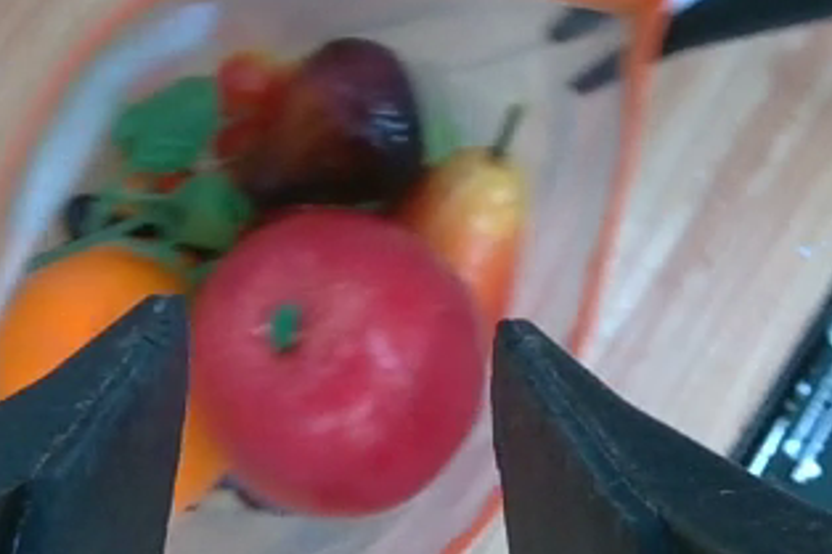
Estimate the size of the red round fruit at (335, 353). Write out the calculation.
Physical size: about 7.4 cm
Opposite edges: (269, 226), (410, 497)
Size in pixels = sqrt((410 - 269)^2 + (497 - 226)^2) = 305 px
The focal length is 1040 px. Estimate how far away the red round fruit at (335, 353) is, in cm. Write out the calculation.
Distance from the camera = focal length * physical size / size in pixels = 1040 * 7.4 / 305 = 25.2 cm
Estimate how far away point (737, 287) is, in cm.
45.8
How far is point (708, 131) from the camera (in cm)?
46.7
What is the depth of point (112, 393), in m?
0.10
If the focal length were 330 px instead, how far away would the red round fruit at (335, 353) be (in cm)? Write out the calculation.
Distance from the camera = focal length * physical size / size in pixels = 330 * 7.4 / 305 = 8.0 cm
